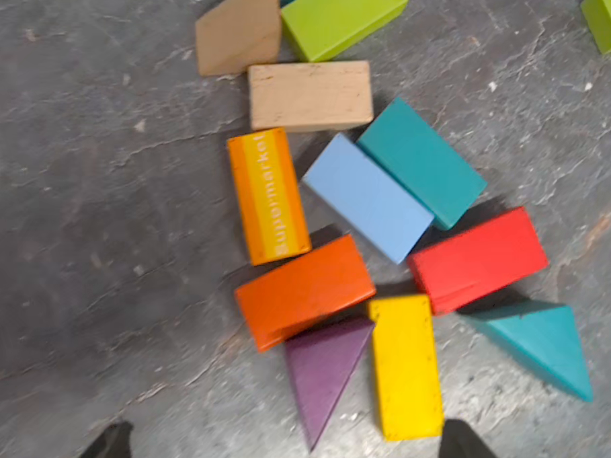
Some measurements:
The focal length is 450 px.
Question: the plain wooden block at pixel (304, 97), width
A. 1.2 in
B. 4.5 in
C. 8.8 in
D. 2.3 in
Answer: A

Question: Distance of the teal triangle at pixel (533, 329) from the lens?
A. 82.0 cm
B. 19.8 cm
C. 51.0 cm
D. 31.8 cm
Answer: B

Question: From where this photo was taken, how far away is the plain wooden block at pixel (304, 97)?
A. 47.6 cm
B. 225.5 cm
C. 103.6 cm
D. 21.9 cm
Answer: D

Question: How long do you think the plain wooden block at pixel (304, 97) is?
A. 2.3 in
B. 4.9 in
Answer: A

